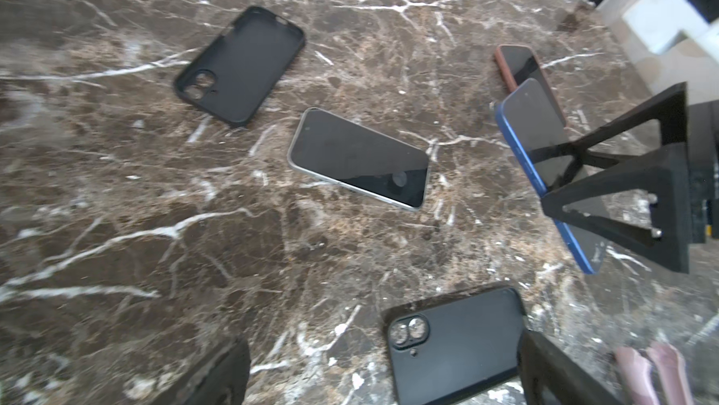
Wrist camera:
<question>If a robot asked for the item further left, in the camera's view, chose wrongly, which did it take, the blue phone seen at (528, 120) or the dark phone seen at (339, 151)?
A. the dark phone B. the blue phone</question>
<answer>B</answer>
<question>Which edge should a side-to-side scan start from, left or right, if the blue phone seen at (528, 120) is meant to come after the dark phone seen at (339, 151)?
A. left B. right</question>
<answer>A</answer>
